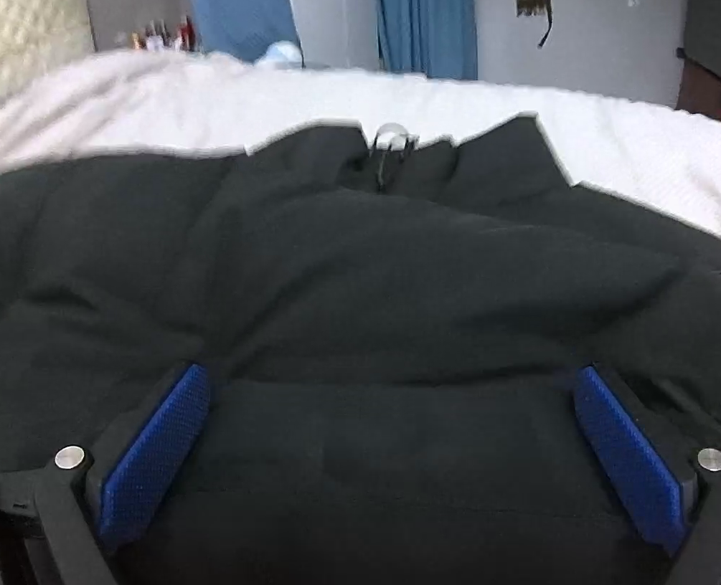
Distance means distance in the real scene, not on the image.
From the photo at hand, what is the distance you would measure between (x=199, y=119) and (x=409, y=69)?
153.4 centimetres

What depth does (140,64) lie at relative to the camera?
66.4 centimetres

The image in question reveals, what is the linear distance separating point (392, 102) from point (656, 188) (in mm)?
332

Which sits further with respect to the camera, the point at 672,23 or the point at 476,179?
the point at 672,23

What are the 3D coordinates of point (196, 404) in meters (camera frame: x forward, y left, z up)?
(0.103, 0.041, -0.029)

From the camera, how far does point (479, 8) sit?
161.1 cm

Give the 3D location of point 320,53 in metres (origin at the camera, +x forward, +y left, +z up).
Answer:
(1.303, 0.143, 0.783)

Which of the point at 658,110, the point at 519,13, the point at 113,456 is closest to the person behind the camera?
the point at 113,456

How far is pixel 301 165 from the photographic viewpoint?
0.29 meters

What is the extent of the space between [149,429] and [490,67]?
6.952 ft

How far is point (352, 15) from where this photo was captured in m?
1.44

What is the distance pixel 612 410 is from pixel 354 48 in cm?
175.1

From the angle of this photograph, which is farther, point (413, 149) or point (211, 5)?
point (211, 5)

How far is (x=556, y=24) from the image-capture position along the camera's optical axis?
154.5cm

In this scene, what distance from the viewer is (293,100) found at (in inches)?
21.57

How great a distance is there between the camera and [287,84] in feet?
1.98

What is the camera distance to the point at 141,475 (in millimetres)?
74

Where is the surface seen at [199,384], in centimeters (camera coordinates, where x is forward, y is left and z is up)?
(10.6, 4.1, -2.4)

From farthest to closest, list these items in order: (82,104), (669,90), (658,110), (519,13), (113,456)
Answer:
(669,90)
(519,13)
(82,104)
(658,110)
(113,456)

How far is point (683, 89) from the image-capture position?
142.3 centimetres

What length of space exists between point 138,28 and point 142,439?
1.44m

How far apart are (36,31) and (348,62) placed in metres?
1.14

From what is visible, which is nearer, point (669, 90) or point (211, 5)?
point (211, 5)
